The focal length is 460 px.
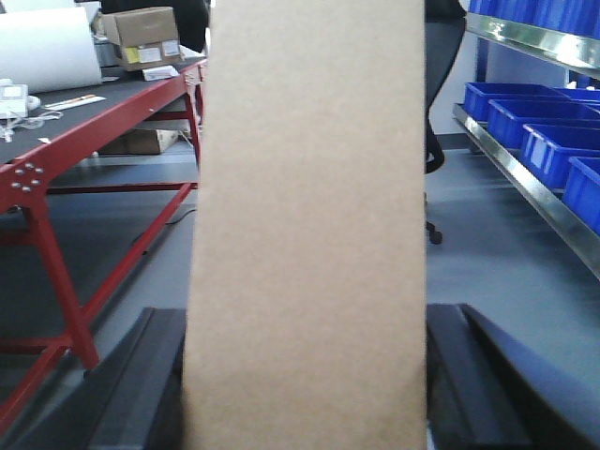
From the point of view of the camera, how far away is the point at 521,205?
234.2 cm

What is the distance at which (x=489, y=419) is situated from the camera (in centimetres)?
7.1

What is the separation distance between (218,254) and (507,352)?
5.5 centimetres

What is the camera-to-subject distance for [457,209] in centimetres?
236.6

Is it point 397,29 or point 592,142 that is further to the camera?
point 592,142

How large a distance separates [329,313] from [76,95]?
2203 millimetres

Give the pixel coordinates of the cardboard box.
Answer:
[309, 216]

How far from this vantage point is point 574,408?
0.07 metres

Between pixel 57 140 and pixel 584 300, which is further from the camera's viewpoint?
pixel 584 300

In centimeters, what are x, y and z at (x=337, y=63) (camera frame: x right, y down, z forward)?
(0.8, -3.0, 9.5)

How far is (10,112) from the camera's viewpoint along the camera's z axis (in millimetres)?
1519

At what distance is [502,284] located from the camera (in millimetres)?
1813

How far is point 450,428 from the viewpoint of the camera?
7.6 cm

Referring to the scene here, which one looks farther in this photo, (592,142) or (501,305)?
(592,142)

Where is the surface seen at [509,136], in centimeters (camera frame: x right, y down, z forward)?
(95.4, -33.4, 209.8)

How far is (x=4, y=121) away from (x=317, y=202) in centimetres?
176.7

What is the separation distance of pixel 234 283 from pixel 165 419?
2.5cm

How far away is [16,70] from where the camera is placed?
1.91 meters

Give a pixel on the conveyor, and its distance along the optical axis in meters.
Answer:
[85, 116], 1.616 meters
